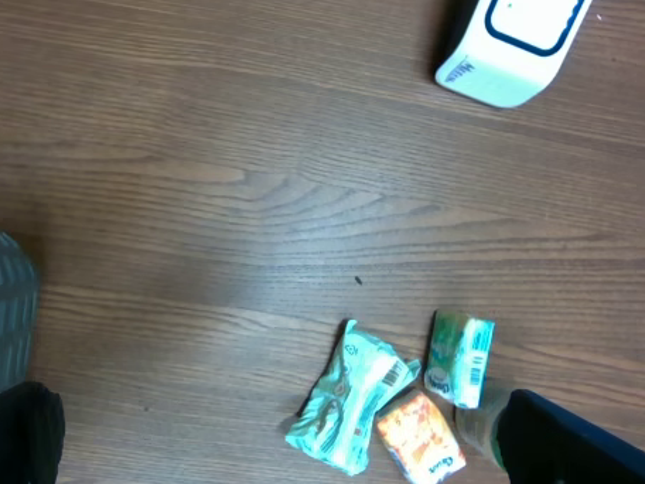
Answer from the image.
Distance of the spot at 549,29 from the lens, in centimetres?
Answer:
39.9 centimetres.
depth from camera for the spot at 243,307
Use centimetres.
Answer:
40.5 centimetres.
the camera and the spot at 251,106 less than 20 centimetres apart? Answer yes or no.
Answer:
No.
Between the spot at 31,98 and the spot at 549,29, how far is it, in centimetres?
Answer:
43.7 centimetres.
What distance is there between the spot at 14,421 and the spot at 253,462, in centimetres?
Answer:
36.7 centimetres.
Under 72 centimetres from the camera, the spot at 253,462? Answer yes or no.
Answer:
Yes.
For the spot at 31,98 and the spot at 10,263, whose distance to the camera is larger?
Answer:
The spot at 31,98.
Tell me how far into the scene the spot at 14,421 sits, measured from the camera. Use centimetres.
Answer:
7.7 centimetres.
